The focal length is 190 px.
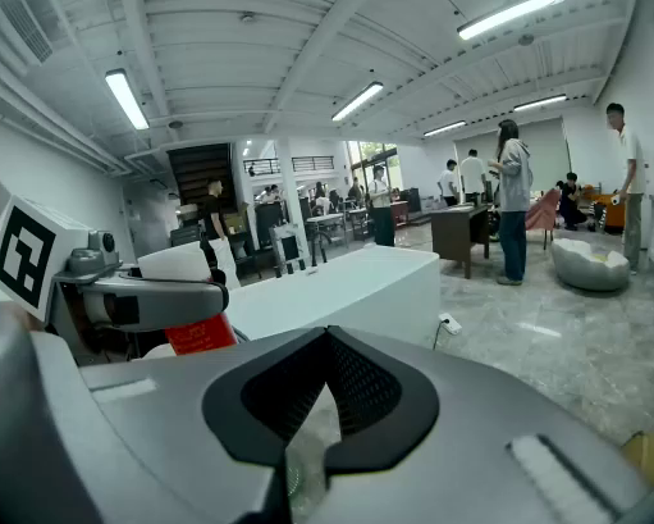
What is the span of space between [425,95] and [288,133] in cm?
291.4

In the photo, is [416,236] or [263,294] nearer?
[263,294]

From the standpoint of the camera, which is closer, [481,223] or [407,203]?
[481,223]

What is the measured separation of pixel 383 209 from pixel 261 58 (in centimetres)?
269.5

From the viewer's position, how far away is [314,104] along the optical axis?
8.982ft

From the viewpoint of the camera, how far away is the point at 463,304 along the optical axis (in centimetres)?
151.4

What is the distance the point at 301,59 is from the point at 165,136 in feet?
8.935

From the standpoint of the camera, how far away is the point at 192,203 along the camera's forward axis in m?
4.125

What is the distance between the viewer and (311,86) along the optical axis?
2188 millimetres

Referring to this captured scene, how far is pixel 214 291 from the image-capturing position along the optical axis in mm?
133

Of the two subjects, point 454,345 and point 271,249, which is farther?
point 271,249

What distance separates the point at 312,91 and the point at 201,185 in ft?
10.750

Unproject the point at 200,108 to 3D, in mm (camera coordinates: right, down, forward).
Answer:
(-1967, -2254, 2065)

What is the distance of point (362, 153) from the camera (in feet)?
15.061

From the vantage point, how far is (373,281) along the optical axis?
1093 mm

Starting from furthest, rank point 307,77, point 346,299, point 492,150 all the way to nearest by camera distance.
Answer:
point 492,150, point 307,77, point 346,299

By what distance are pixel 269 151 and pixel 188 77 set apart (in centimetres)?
274.6

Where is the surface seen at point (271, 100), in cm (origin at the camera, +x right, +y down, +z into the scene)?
(-90.7, -253.8, 238.5)

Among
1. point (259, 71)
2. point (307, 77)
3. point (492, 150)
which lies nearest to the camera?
point (259, 71)

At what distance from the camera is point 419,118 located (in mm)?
3767

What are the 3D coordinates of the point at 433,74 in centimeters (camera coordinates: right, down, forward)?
(160.4, -272.6, 184.2)

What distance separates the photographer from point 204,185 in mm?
3893

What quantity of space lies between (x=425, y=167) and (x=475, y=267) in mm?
4192
